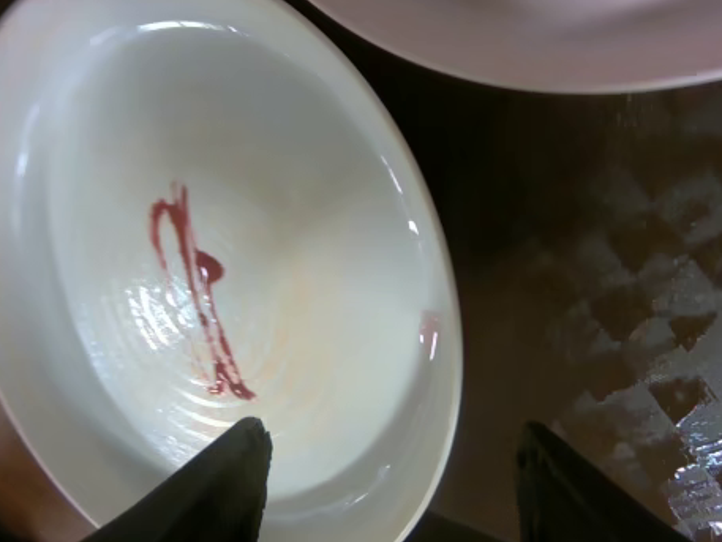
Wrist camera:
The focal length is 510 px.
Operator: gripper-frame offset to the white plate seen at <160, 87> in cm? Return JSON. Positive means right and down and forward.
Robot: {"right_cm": -6.7, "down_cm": -5.5, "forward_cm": 8.2}
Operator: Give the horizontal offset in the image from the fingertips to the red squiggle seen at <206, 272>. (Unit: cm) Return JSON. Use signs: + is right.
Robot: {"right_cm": -5.7}
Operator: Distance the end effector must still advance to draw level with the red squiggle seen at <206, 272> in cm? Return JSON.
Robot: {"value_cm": 7.0}
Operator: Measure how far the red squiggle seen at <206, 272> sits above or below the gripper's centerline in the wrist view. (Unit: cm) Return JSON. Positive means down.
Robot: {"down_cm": -0.1}
